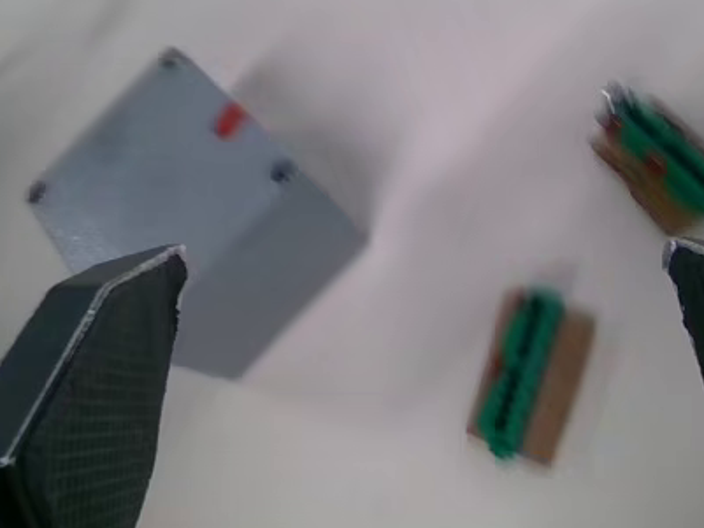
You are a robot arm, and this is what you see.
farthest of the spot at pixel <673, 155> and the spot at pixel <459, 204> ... the spot at pixel <459, 204>
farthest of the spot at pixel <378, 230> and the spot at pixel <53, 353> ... the spot at pixel <378, 230>
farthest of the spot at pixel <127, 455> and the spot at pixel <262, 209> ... the spot at pixel <262, 209>
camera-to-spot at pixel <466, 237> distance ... 23.5 centimeters
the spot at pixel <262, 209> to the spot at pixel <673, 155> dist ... 11.9 centimeters
